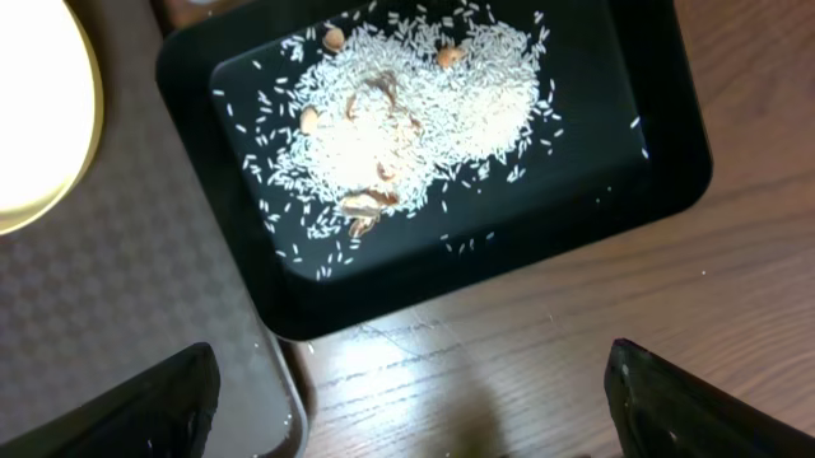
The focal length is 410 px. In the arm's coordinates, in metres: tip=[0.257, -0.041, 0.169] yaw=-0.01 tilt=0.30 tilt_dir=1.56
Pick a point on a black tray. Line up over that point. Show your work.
Black tray: at (601, 188)
Going straight down, the gripper lands at: (405, 246)
Offset right in the picture ~ 0.127 m
Offset up in the picture ~ 0.038 m
Picture right, in the arm's axes = (cos(yaw), sin(yaw)) = (cos(-0.01), sin(-0.01)) = (1.000, -0.010)
Picture up, in the arm's axes = (-sin(yaw), cos(yaw)) = (0.010, 1.000)
Move = offset right * picture right + offset up * picture up = 0.127 * (1.000, -0.010) + 0.038 * (0.010, 1.000) = (0.127, 0.037) m
New position = tip + move = (0.257, -0.041) + (0.127, 0.037) = (0.384, -0.004) m
Length of the move = sqrt(0.127**2 + 0.037**2) = 0.132 m
Lined up before moving (within 0.02 m)? 0.132 >= 0.02, so no
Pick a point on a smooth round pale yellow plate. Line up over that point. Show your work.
Smooth round pale yellow plate: at (49, 74)
Going straight down, the gripper lands at: (405, 246)
Offset right in the picture ~ -0.222 m
Offset up in the picture ~ 0.110 m
Picture right, in the arm's axes = (cos(yaw), sin(yaw)) = (cos(-0.01), sin(-0.01)) = (1.000, -0.010)
Picture up, in the arm's axes = (-sin(yaw), cos(yaw)) = (0.010, 1.000)
Move = offset right * picture right + offset up * picture up = -0.222 * (1.000, -0.010) + 0.110 * (0.010, 1.000) = (-0.221, 0.112) m
New position = tip + move = (0.257, -0.041) + (-0.221, 0.112) = (0.036, 0.071) m
Length of the move = sqrt((-0.221)**2 + 0.112**2) = 0.248 m
Lined up before moving (within 0.02 m)? 0.248 >= 0.02, so no
